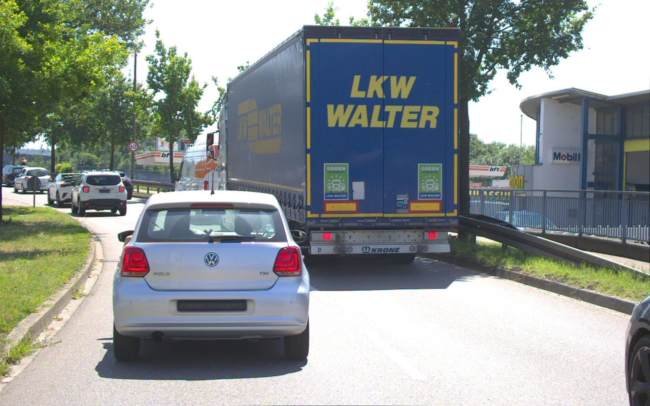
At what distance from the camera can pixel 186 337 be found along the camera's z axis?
915 centimetres

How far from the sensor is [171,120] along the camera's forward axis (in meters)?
59.7

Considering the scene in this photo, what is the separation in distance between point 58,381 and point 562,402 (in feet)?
12.5

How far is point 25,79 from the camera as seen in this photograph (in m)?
21.6

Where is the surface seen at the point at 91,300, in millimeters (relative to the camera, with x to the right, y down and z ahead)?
(-3028, 1320, 15186)

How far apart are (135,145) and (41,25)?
44.2m

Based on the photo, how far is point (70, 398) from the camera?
8.27 meters

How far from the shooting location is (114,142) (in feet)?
239

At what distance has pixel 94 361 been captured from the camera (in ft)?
32.5

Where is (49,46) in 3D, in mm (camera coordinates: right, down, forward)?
(-5450, -3022, 23132)

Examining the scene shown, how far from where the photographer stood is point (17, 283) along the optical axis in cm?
1488

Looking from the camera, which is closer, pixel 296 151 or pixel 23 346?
pixel 23 346

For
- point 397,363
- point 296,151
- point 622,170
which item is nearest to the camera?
point 397,363

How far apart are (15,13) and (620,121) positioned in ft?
114

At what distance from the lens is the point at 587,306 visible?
48.0 ft

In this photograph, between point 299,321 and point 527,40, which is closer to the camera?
point 299,321

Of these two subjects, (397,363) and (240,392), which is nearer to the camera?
(240,392)

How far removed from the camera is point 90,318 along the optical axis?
1295 centimetres

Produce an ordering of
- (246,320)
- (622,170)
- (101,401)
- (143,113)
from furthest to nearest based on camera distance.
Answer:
(143,113), (622,170), (246,320), (101,401)

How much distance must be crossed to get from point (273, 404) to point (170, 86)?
171 ft

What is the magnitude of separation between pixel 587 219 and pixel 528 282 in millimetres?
8326

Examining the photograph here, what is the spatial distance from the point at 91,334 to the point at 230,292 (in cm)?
293

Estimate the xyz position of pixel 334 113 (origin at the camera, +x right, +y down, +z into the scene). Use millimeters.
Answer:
(181, -1341, 18422)
